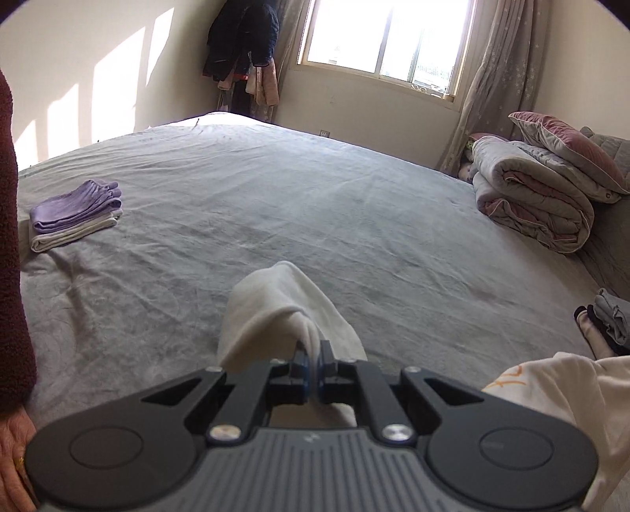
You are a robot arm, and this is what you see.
Quick one: depth of the spot at [452, 364] (meters)? Digits only.
0.33
The spot at [413, 142] is how far from the camera (meters)? Digits only.
2.22
I'm trying to figure out if the spot at [302, 96] or the spot at [465, 249] is closer to the camera. Which?
spot at [465, 249]
What's the extra depth of the spot at [525, 76] beyond the spot at [149, 183] (meters)? Digits only.
0.90
Is the spot at [197, 104] less than 4.9m away from where the picture was taken? Return a boolean.
true
What's the spatial distance between the spot at [302, 96] and the spot at [525, 76] (meters)? Digits only.
2.00
